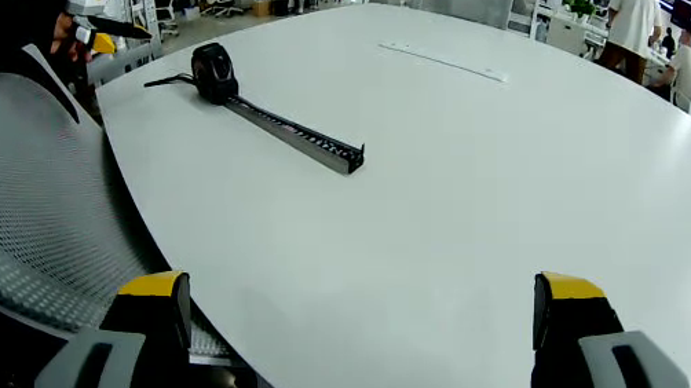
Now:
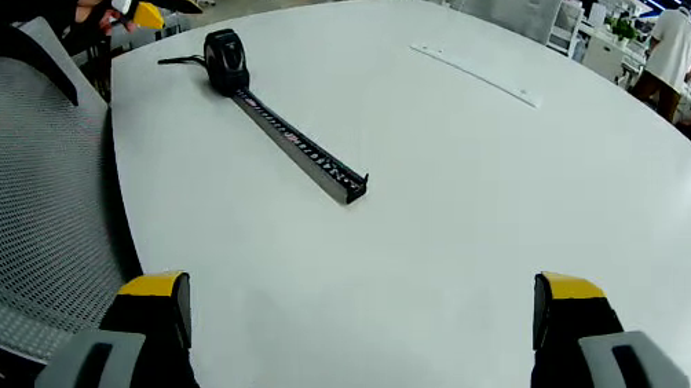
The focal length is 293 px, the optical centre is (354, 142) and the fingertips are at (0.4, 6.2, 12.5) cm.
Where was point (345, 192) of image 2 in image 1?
[346, 163]
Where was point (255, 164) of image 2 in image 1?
[258, 154]
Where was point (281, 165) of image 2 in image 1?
[280, 152]
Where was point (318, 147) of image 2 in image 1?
[314, 132]
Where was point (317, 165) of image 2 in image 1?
[316, 146]
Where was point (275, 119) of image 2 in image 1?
[270, 116]
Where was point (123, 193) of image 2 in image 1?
[133, 198]
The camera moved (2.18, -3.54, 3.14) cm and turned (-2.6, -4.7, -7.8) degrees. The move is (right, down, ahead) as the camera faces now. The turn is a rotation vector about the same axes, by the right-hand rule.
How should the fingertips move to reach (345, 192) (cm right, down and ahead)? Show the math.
Match in image 1: (346, 163)
Lens distortion: small
Corrected for the turn = (346, 163) rotated by (2.6, 4.7, 7.8) degrees = (368, 150)
Disparity in y = 150 − 192 = -42 px
Pixels from centre = 150 − 142 = 8 px
Depth = (focal length × move down − pixels from centre × move ahead) / disparity = (293 × (-3.54) − 8 × 3.14) / (-42) = (-1037.22 − 25.12) / (-42) = -1062.34 / (-42) = 25.3 cm
Right of the camera = (x − centre x) × depth / focal length = (345 − 354) × 25.3 / 293 = -0.8 cm
Down from the camera = (y − centre y) × depth / focal length = (192 − 142) × 25.3 / 293 = 4.3 cm
From the fingertips = (right, down, depth) − fingertips = (-0.8, 4.3, 25.3) − (0.4, 6.2, 12.5) = (-1.2, -1.9, 12.8) cm
Would closing now pinch that exact spot? no
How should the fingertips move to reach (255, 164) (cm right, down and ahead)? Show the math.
Match in image 1: (258, 154)
Lens distortion: small
Corrected for the turn = (258, 154) rotated by (2.6, 4.7, 7.8) degrees = (284, 129)
Disparity in y = 129 − 164 = -35 px
Pixels from centre = 129 − 142 = -13 px
Depth = (focal length × move down − pixels from centre × move ahead) / disparity = (293 × (-3.54) − (-13) × 3.14) / (-35) = (-1037.22 − (-40.82)) / (-35) = -996.4 / (-35) = 28.5 cm
Right of the camera ≈ -10.1 cm
Down from the camera ≈ 2.3 cm
From the fingertips = (right, down, depth) − fingertips = (-10.1, 2.3, 28.5) − (0.4, 6.2, 12.5) = (-10.5, -3.9, 16.0) cm
Would closing now pinch that exact spot? no
